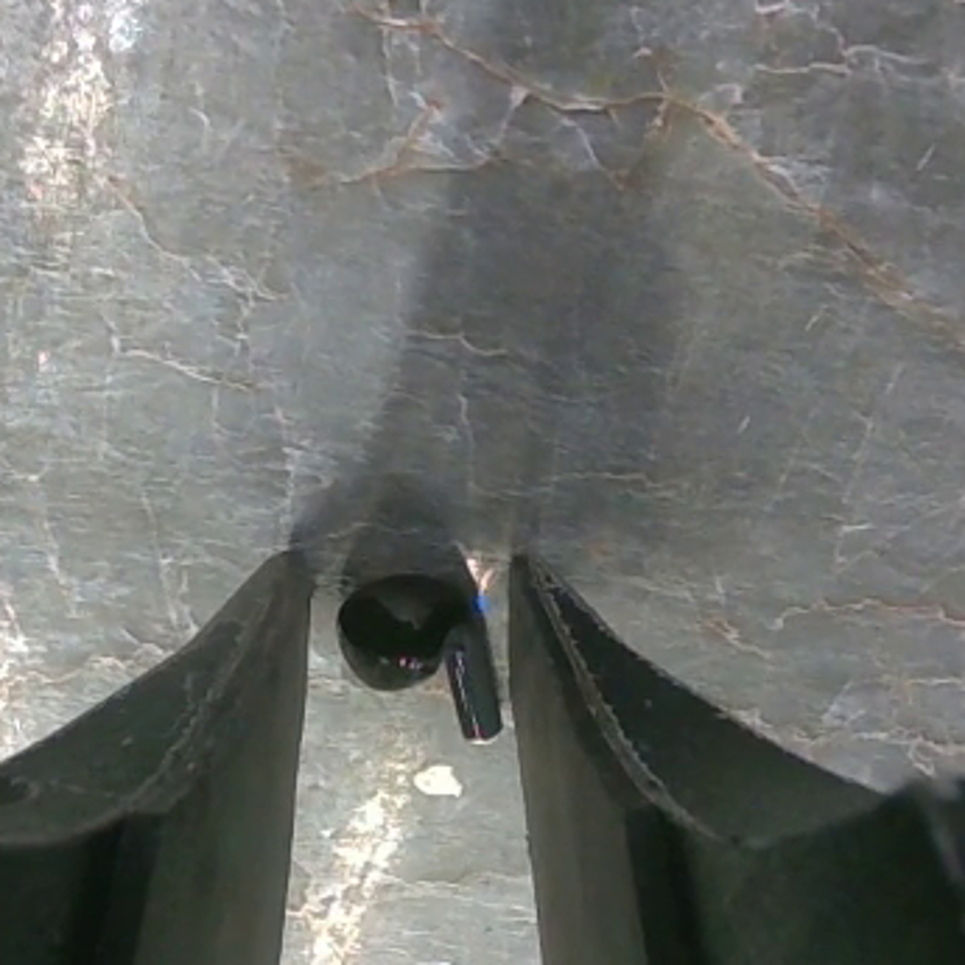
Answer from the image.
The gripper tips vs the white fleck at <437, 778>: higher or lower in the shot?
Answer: Higher.
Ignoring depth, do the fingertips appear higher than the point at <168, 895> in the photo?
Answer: Yes.
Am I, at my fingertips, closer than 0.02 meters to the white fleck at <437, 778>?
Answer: No.
